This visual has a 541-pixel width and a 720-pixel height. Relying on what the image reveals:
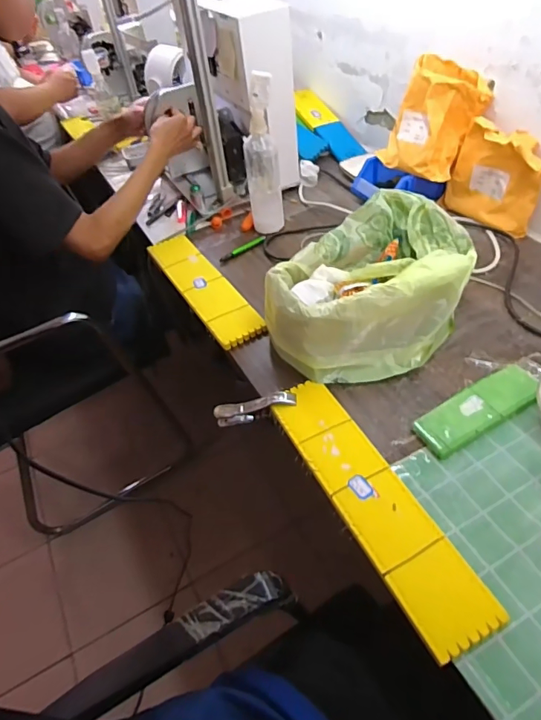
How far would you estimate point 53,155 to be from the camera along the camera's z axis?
1.121 meters

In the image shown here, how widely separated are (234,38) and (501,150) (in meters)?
0.504

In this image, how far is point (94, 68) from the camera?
1314 millimetres

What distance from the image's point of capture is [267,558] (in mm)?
1190

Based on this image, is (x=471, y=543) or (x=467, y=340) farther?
(x=467, y=340)

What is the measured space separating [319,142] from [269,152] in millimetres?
354

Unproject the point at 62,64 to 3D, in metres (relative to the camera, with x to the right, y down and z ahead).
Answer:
(-0.957, -1.364, 2.135)

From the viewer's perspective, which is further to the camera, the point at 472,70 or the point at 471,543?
the point at 472,70

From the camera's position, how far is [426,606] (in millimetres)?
444

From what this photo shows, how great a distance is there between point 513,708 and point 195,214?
0.958 metres

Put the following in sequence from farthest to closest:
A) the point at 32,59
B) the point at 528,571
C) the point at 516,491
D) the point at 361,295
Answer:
the point at 32,59, the point at 361,295, the point at 516,491, the point at 528,571

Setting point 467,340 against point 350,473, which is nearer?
point 350,473

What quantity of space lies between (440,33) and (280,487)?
1075 millimetres

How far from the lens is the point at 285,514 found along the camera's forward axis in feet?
4.068

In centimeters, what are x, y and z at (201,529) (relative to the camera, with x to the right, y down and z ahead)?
(-18.2, 44.9, 122.6)

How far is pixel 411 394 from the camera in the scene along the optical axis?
63.1 centimetres

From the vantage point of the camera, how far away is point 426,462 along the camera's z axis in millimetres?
557

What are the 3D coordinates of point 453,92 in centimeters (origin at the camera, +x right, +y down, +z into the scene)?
(32.2, -47.1, 81.5)

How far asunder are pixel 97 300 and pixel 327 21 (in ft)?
2.822

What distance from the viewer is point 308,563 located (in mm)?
1188

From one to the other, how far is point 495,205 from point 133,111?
31.70 inches

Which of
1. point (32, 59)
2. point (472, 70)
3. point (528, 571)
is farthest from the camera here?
point (32, 59)

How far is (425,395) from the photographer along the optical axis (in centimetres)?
62.5
